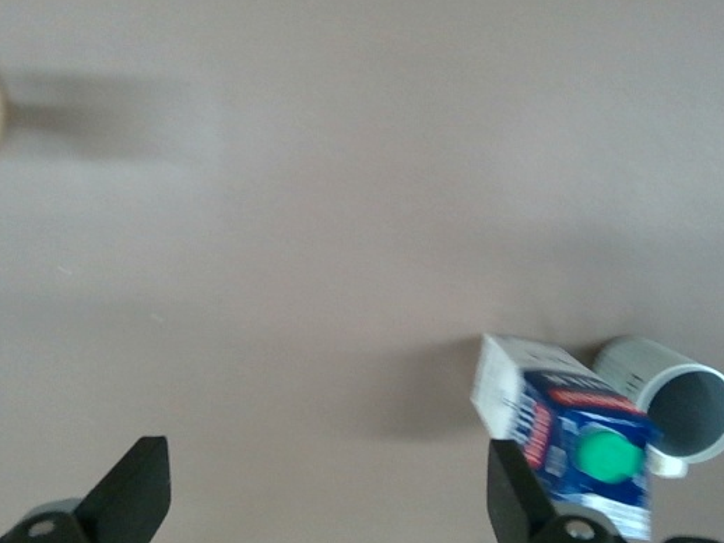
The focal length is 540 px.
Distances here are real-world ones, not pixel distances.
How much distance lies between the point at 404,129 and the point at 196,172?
19.9 centimetres

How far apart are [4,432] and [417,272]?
0.45 metres

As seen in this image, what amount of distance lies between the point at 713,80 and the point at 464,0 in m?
0.24

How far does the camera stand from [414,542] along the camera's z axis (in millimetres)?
563

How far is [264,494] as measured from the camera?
1.824 ft

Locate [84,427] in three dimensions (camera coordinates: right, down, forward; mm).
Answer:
(-281, 159, 546)

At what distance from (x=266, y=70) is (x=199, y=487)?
41.9 cm

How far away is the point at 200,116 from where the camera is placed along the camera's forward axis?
0.50 meters

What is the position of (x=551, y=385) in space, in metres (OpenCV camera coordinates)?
(0.136, 0.082, 0.389)

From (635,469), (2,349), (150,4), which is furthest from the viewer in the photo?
(2,349)

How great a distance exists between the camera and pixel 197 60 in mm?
493

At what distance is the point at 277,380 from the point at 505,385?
22.1cm

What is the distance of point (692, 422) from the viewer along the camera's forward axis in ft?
1.55

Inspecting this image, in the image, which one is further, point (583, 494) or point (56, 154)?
point (56, 154)

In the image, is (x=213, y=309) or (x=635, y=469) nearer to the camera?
(x=635, y=469)

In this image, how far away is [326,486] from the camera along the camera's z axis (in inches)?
21.81

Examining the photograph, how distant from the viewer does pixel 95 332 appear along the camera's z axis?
0.53 m

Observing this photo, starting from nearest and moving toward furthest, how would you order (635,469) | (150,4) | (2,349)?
(635,469) < (150,4) < (2,349)

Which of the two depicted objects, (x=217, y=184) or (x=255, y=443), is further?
(x=255, y=443)

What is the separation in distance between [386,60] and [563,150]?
0.18 m

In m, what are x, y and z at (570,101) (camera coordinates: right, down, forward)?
(0.193, -0.157, 0.496)

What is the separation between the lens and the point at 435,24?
487 mm

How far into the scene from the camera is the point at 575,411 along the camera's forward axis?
1.137ft
